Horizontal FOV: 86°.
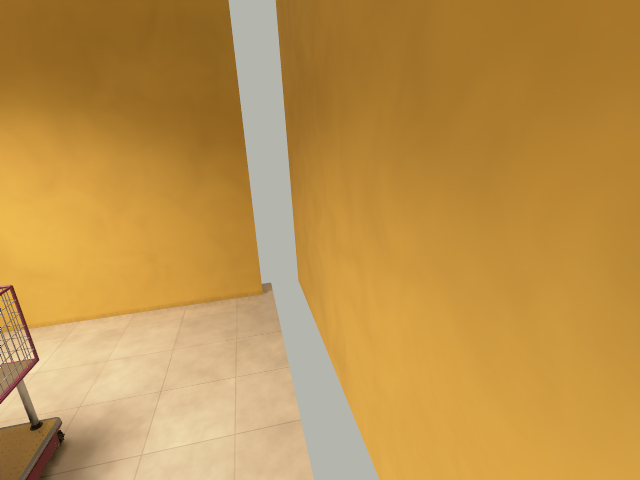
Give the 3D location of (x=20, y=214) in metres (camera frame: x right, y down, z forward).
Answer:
(-2.338, -0.199, 2.693)

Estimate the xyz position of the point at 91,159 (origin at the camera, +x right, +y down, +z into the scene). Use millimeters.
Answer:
(-1783, -628, 2692)

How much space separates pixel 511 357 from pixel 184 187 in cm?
280.2

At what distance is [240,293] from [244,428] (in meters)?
1.576

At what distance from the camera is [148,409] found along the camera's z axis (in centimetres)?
199.2

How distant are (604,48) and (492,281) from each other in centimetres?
38.1

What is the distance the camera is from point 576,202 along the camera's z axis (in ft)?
1.494

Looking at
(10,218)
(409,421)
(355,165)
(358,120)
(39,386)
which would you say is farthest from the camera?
(10,218)

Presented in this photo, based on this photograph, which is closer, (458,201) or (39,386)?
(458,201)

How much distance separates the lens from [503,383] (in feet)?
2.099

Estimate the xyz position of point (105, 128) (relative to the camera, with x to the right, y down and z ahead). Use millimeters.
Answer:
(-1650, -858, 2653)

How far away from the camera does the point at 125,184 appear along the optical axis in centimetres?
279.5

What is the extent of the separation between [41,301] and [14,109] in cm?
152.7

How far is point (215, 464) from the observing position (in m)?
1.635

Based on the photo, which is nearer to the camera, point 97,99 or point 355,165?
point 355,165

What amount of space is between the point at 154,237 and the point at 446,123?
2815 mm

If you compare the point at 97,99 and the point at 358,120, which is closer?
the point at 358,120

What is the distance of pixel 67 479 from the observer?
160.4 cm

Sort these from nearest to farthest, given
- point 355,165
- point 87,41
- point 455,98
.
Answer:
point 455,98, point 355,165, point 87,41

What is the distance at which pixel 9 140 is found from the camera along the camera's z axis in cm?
254.2

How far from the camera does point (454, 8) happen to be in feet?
2.130

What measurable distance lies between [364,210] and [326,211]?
25.33 inches

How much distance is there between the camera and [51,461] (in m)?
1.700
